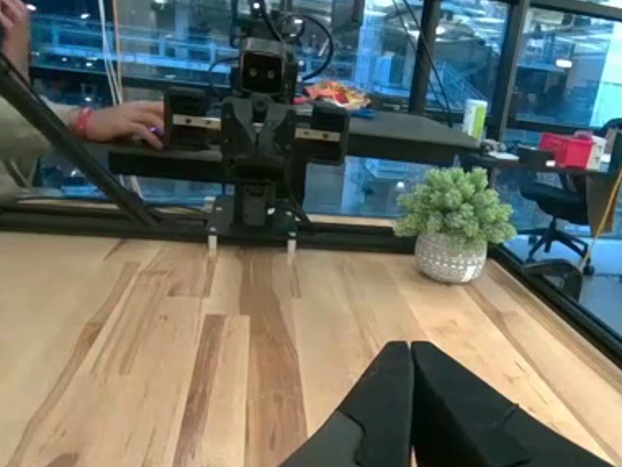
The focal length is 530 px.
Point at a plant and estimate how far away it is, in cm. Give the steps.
Location: (455, 208)
Endpoints: (400, 204), (511, 211)
Size in pixels = sqrt((511 - 400)^2 + (211 - 204)^2) = 111 px
Physical size: about 13.8 cm
Depth = focal length * physical size / size in pixels = 530 * 13.8 / 111 = 65.9 cm
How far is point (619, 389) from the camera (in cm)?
48.2
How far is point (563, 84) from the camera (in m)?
3.653
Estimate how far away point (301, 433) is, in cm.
37.3
